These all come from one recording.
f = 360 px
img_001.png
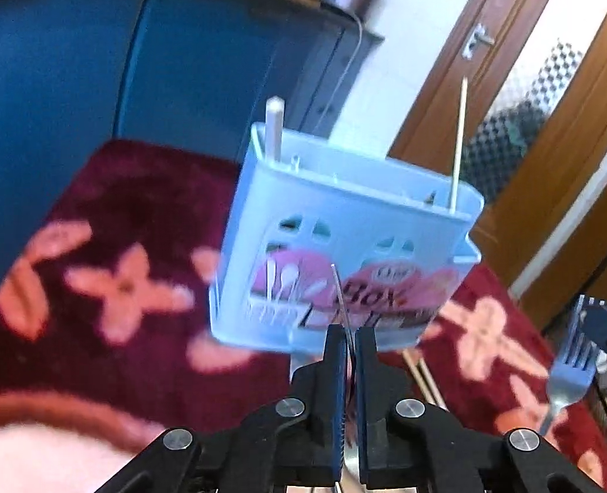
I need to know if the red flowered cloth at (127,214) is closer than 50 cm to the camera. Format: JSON {"estimate": true}
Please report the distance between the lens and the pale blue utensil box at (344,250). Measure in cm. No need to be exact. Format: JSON {"estimate_cm": 22}
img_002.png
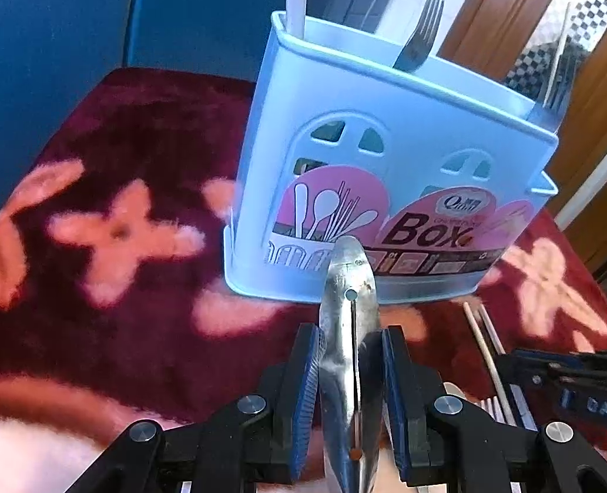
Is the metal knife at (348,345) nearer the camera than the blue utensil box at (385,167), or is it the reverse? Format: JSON {"estimate": "metal knife"}
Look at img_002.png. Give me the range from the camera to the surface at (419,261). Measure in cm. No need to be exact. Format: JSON {"estimate_cm": 20}
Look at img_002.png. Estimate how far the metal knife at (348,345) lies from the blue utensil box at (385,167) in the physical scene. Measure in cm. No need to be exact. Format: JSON {"estimate_cm": 8}
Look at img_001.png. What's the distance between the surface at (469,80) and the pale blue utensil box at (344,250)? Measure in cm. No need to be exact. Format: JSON {"estimate_cm": 149}
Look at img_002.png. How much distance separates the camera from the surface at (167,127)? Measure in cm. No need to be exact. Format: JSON {"estimate_cm": 29}
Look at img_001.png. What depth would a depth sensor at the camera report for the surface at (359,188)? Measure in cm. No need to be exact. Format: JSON {"estimate_cm": 20}
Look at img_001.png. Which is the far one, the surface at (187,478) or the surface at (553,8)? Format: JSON {"estimate": "surface at (553,8)"}
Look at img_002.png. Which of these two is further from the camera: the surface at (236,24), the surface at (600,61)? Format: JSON {"estimate": "surface at (600,61)"}
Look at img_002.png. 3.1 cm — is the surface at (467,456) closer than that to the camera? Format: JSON {"estimate": false}
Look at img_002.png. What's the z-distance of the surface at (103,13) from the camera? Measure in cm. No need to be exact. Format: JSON {"estimate_cm": 39}
